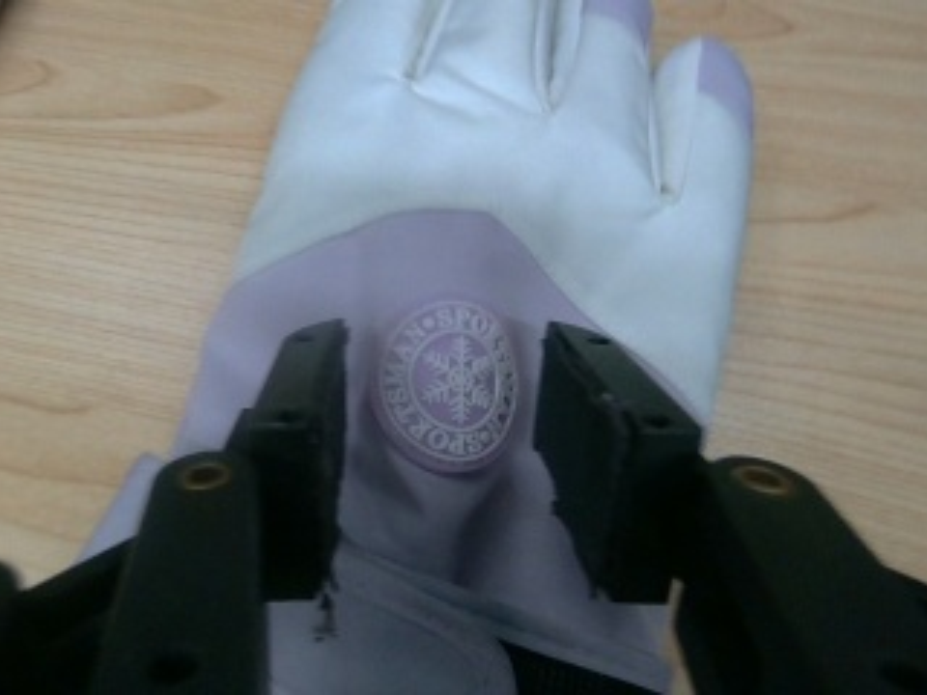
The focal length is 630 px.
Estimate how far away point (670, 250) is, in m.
0.109
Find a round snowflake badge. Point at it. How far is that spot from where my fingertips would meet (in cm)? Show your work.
Where the fingertips would meet: pixel (431, 383), depth ≈ 11.2 cm
Round snowflake badge: pixel (444, 386), depth ≈ 9.8 cm
Ahead = object depth − fingertip depth = 9.8 − 11.2 = -1.4 cm
Right of the fingertips ≈ 0.1 cm
Down from the fingertips ≈ 0.0 cm
Distance = √(ahead² + right² + down²) = √((-1.4)² + 0.1² + 0.0²) = 1.4 cm
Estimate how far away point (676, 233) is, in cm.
11.0
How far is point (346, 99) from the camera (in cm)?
12.6
